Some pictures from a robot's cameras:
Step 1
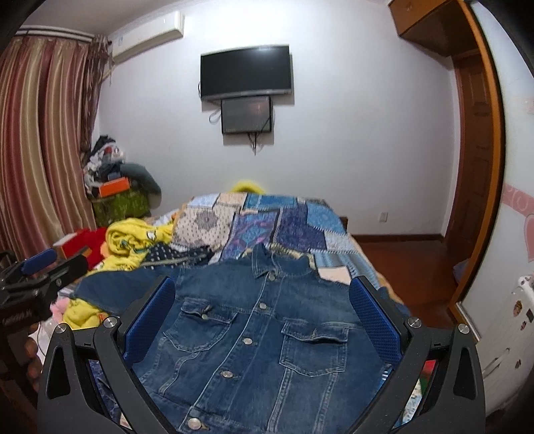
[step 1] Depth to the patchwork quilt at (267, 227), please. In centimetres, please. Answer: 78.9 centimetres
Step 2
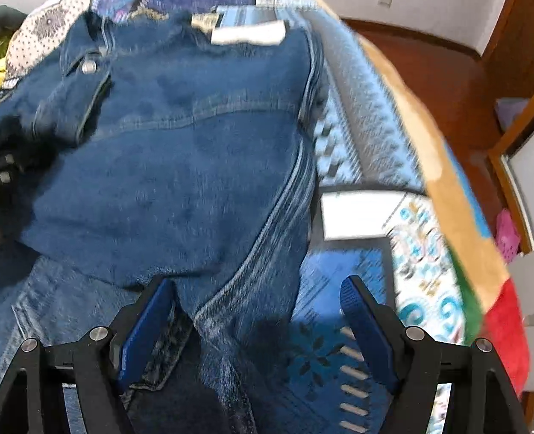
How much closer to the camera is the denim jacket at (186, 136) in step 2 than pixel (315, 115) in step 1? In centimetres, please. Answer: 128.1 centimetres
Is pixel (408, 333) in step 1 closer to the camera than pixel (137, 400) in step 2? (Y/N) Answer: Y
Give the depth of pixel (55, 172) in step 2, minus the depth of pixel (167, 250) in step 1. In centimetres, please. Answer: -52.9 centimetres
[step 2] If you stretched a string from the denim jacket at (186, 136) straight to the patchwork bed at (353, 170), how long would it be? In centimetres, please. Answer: 10.1 centimetres
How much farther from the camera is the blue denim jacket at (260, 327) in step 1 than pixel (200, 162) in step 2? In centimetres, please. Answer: 23.4 centimetres
